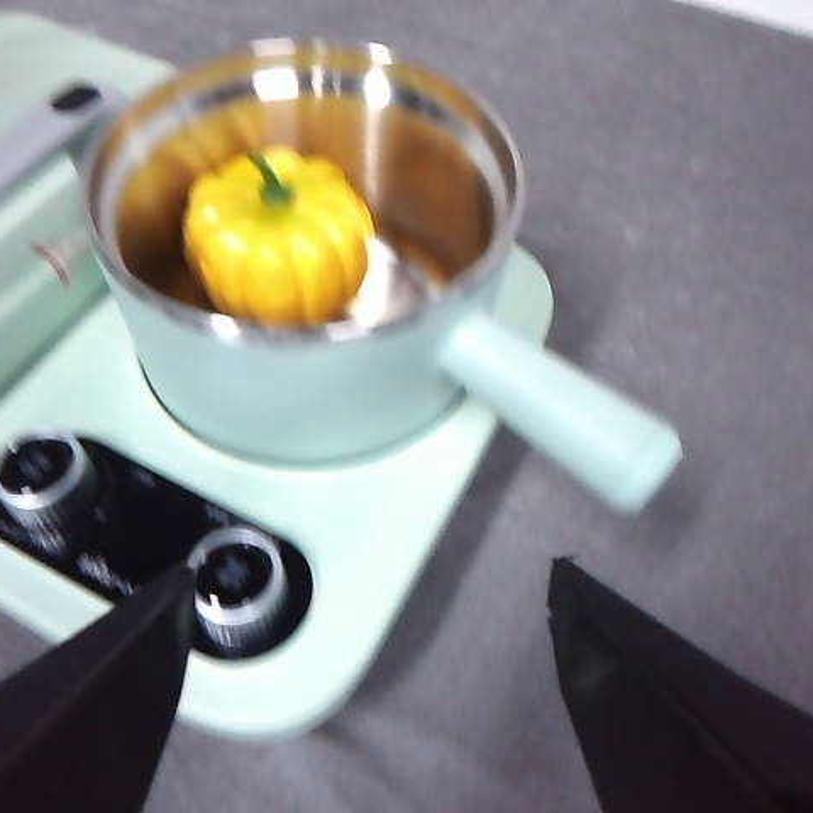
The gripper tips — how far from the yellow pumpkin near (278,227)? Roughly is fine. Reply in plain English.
The separation between the fingertips and the yellow pumpkin near (278,227) measures 21 cm.
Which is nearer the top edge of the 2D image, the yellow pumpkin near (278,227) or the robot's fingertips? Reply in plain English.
The yellow pumpkin near (278,227) is closer to the top edge than the robot's fingertips.
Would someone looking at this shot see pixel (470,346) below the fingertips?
No.
